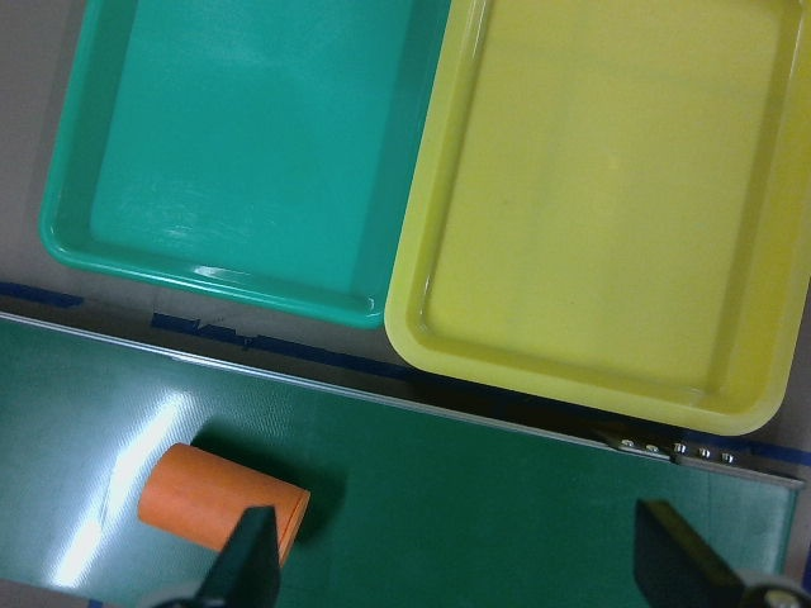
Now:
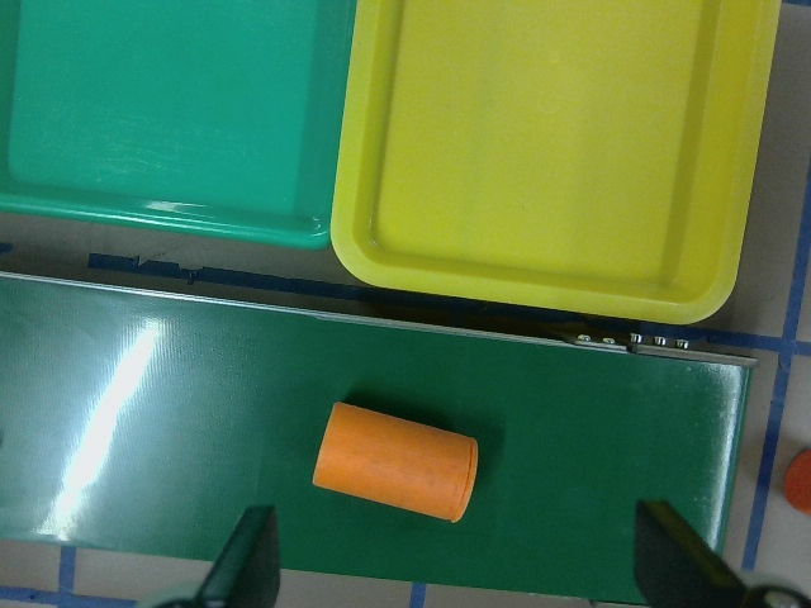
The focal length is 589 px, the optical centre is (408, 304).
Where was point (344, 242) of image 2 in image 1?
[396, 324]
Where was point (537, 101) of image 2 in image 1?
[593, 204]
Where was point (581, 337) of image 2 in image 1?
[624, 442]
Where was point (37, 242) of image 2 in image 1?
[106, 298]
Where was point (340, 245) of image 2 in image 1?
[392, 326]
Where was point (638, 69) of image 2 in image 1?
[693, 180]
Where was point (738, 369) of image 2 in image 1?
[783, 490]
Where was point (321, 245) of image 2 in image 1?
[372, 325]
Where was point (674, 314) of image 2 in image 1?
[719, 425]
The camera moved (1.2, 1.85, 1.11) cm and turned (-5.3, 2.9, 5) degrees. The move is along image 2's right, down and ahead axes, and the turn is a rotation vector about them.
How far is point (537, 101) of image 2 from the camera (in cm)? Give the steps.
In image 1: (593, 204)
Lens distortion: small
Without the rotation = (593, 204) rotated by (5.3, -2.9, -5) degrees = (553, 134)
Shift in y = 134 - 101 = 33 px
Pixels from centre = 134 - 304 = -170 px
Depth = (focal length * move down - pixels from centre * move ahead) / shift = (589 * 1.85 - (-170) * 1.11) / 33 = (1089.65 - (-188.7)) / 33 = 1278.35 / 33 = 38.7 cm
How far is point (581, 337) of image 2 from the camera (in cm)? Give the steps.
In image 1: (624, 442)
Lens distortion: small
Without the rotation = (624, 442) rotated by (5.3, -2.9, -5) degrees = (596, 366)
Shift in y = 366 - 337 = 29 px
Pixels from centre = 366 - 304 = 62 px
Depth = (focal length * move down - pixels from centre * move ahead) / shift = (589 * 1.85 - 62 * 1.11) / 29 = (1089.65 - 68.82) / 29 = 1020.83 / 29 = 35.2 cm
